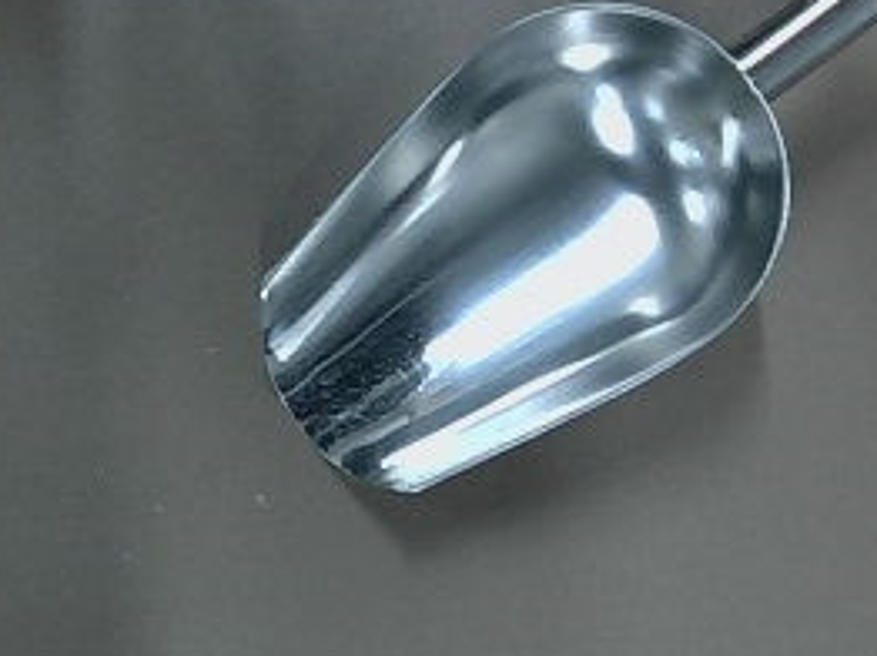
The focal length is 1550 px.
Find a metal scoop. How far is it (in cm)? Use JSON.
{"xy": [564, 225], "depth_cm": 41.9}
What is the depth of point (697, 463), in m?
0.427
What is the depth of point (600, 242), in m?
0.419
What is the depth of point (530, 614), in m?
0.417
